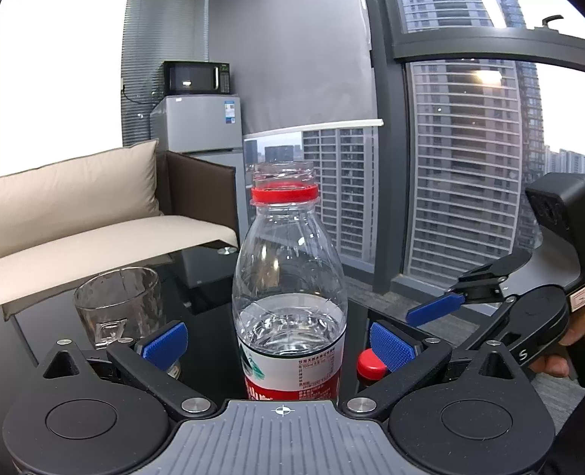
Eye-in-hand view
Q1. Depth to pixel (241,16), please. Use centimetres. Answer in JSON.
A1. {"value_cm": 146.8}

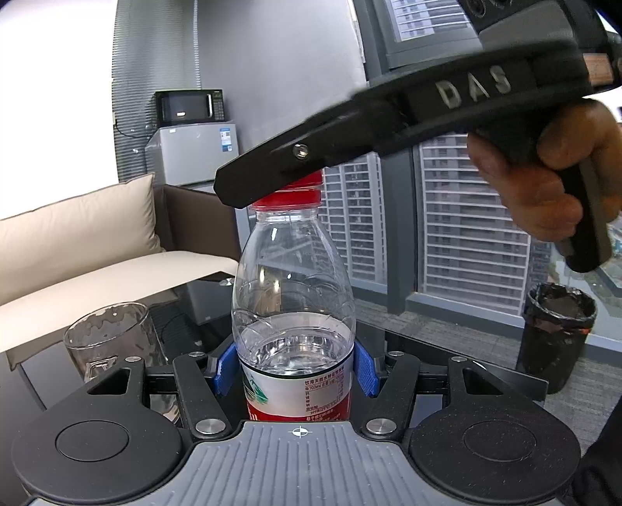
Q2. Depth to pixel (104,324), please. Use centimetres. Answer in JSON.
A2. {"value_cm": 21.1}

